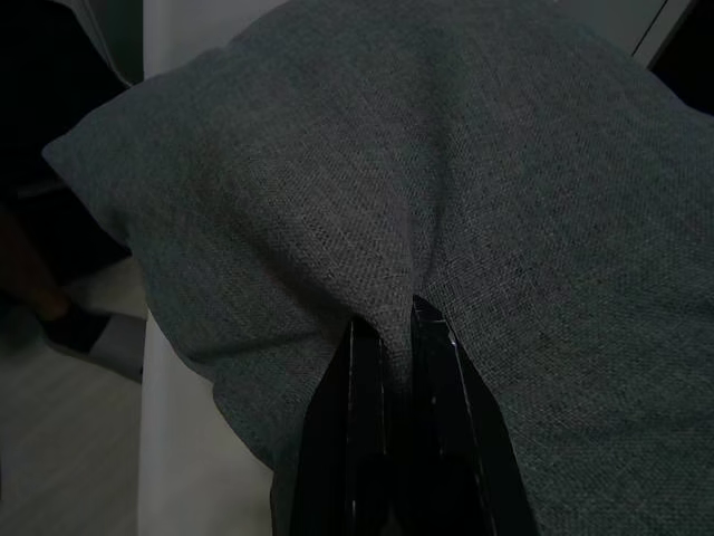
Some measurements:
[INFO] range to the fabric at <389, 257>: 3.6 inches.
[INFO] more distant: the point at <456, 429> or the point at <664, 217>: The point at <664, 217>.
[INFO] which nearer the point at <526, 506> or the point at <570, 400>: The point at <526, 506>.
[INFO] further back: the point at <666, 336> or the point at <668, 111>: The point at <668, 111>.
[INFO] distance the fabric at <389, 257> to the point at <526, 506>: 1.9 inches.
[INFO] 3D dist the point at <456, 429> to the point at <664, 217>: 3.1 inches.
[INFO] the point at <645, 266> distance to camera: 4.2 inches.
